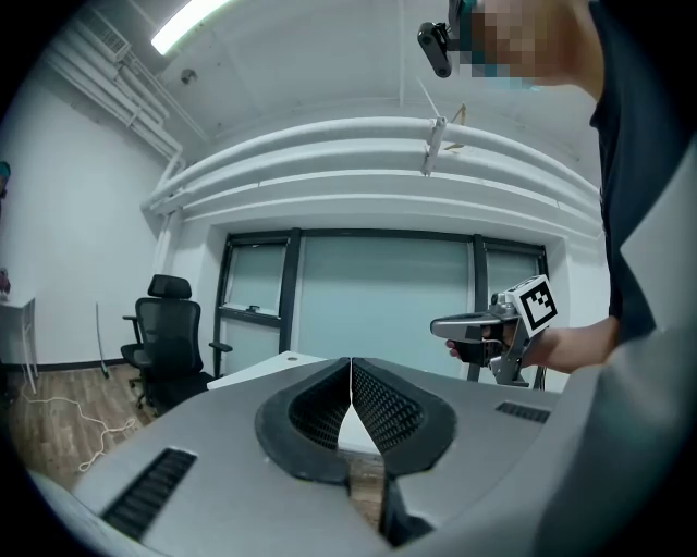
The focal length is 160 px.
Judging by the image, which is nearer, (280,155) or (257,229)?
(280,155)

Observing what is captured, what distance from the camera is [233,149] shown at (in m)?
0.800

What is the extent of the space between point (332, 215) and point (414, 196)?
0.660m

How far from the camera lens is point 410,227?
135.6 cm

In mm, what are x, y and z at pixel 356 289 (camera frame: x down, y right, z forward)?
(115, 59, 1455)

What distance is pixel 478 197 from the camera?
1.046 metres

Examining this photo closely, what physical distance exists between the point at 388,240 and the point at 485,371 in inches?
59.38

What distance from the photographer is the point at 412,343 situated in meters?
1.312

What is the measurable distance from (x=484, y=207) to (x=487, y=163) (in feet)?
1.320

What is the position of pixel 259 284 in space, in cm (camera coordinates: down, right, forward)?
(7.9, -95.8, 161.8)

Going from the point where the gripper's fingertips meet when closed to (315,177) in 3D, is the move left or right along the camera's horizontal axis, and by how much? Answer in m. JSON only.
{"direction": "left", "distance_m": 0.277}

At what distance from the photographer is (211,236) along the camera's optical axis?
4.812 feet

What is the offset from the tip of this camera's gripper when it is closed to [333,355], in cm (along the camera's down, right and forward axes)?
(65.4, -15.5, 128.9)

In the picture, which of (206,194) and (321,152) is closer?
(321,152)

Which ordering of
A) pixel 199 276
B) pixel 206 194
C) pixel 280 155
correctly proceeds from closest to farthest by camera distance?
pixel 280 155 → pixel 206 194 → pixel 199 276

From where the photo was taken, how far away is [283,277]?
1480mm

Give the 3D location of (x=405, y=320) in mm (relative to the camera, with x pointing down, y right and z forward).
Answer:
(374, 478, 1350)

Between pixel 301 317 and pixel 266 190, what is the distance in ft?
3.950

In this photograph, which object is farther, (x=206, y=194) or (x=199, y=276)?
(x=199, y=276)

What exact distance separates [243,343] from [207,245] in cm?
113.7

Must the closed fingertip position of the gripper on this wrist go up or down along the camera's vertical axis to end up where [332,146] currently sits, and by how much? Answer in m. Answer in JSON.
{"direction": "up", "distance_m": 0.908}

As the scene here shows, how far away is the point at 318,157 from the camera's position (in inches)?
35.98

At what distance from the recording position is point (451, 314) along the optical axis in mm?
1294

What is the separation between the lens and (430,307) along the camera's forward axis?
4.373ft

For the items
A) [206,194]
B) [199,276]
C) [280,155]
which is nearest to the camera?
[280,155]

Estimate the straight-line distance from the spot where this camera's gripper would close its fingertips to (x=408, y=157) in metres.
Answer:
1.134

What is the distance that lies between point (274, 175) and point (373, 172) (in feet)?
2.376
